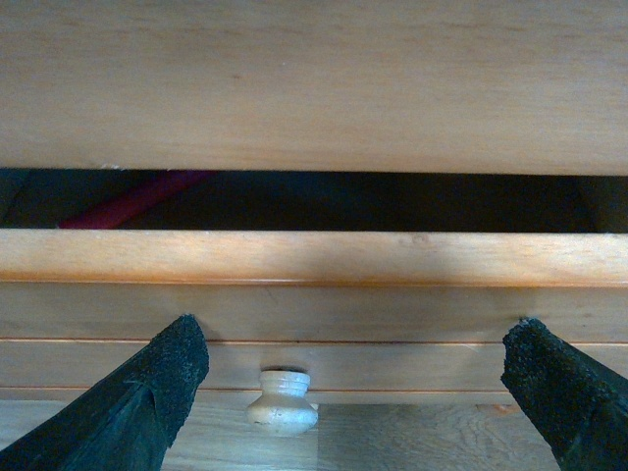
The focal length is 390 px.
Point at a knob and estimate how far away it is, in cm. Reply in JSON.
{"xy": [282, 400], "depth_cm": 11.7}
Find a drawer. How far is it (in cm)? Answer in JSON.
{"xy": [314, 257], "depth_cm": 7.7}
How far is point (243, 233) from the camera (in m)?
0.080
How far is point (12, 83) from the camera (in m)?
0.073
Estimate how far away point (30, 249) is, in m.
0.080
